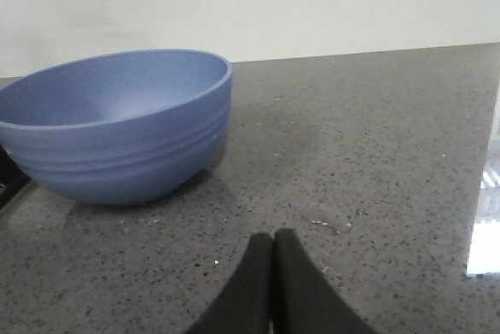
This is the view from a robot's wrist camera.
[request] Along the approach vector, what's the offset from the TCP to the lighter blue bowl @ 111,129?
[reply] Approx. 9.8 cm
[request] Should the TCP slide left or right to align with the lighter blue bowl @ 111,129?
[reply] Left
